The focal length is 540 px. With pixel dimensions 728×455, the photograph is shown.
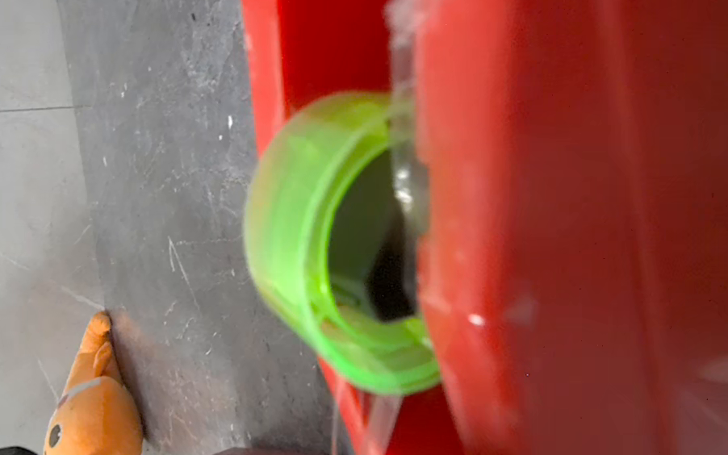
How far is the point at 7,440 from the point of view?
724 mm

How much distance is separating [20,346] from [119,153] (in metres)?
0.404

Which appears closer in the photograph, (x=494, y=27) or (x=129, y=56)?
(x=494, y=27)

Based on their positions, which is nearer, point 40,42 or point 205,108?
point 205,108

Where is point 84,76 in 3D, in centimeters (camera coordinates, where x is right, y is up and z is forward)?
(-29.1, 14.7, 54.8)

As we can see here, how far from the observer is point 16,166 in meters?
0.687

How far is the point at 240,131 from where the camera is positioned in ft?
0.847

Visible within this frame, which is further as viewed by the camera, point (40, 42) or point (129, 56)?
point (40, 42)

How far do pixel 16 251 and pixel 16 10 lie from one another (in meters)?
0.289

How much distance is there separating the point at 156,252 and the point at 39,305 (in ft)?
1.353

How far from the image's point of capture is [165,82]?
33.7cm

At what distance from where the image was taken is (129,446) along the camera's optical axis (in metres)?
0.559

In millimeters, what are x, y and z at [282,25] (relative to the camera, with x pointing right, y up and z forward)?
(-12, 28, 80)

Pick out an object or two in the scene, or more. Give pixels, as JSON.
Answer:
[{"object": "red tape dispenser", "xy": [607, 159]}]

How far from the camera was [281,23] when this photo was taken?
3.14 inches

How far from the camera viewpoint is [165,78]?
33.5 centimetres

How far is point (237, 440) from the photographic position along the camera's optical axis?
0.337m

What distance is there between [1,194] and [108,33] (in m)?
0.370
